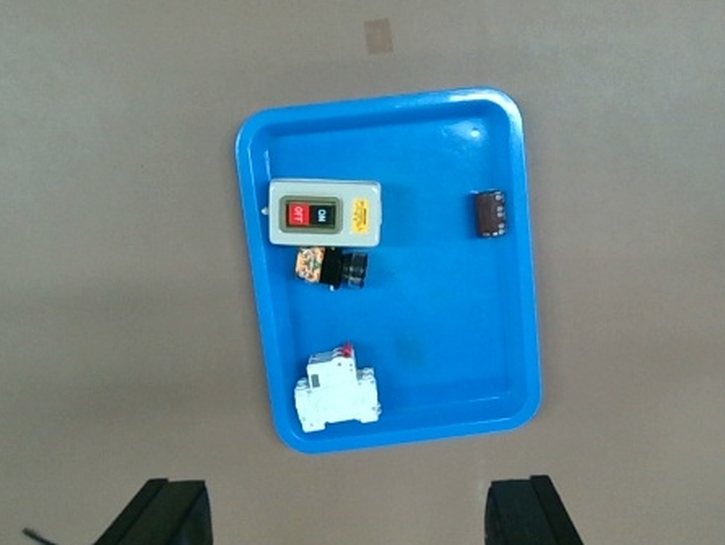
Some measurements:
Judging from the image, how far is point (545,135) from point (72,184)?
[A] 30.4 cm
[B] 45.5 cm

[B] 45.5 cm

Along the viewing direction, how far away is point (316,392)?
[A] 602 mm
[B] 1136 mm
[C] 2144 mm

[A] 602 mm

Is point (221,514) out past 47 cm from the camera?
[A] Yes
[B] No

[A] Yes

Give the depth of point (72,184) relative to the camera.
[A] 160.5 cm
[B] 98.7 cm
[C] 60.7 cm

[C] 60.7 cm

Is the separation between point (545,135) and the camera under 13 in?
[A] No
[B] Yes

[A] No

